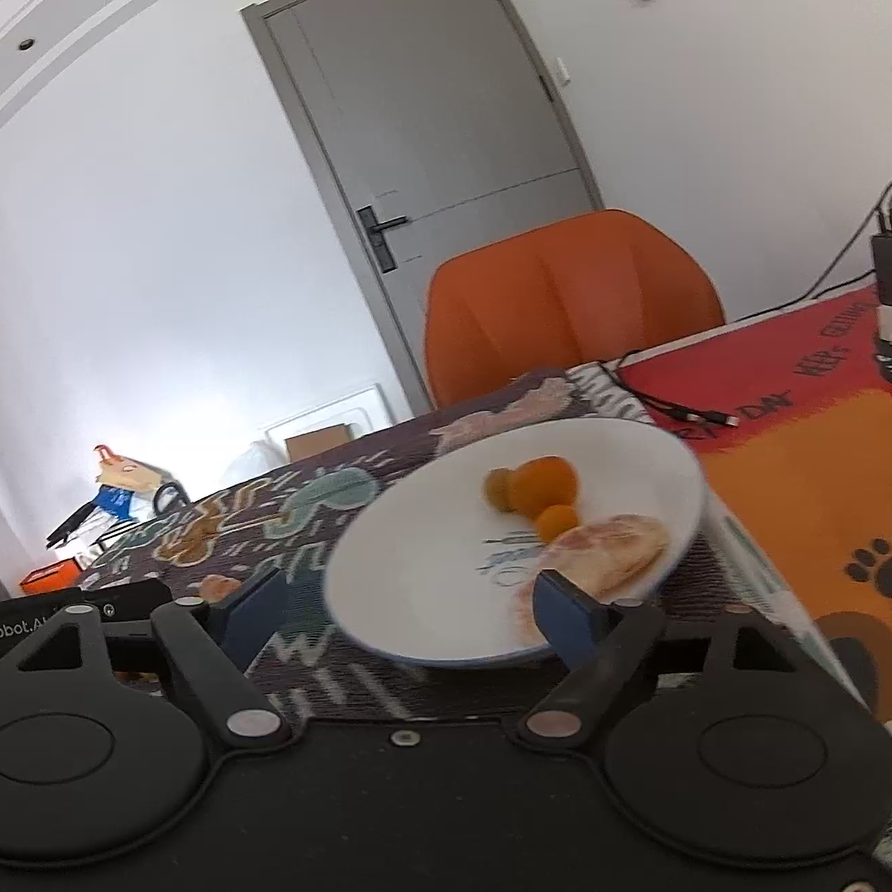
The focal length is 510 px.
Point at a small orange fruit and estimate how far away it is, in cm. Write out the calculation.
Pixel: (553, 521)
Endpoints: (536, 532), (574, 509)
Size in pixels = sqrt((574 - 536)**2 + (532 - 509)**2) = 44 px
Real size ~ 2.4 cm
Depth = focal length * real size / size in pixels = 510 * 2.4 / 44 = 27.8 cm
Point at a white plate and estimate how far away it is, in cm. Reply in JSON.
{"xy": [427, 571], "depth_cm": 29.3}
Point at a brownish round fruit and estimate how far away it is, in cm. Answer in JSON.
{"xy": [495, 487], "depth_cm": 32.1}
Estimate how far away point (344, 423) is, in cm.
183.5
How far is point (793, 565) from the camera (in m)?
0.189
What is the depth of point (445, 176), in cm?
152.1
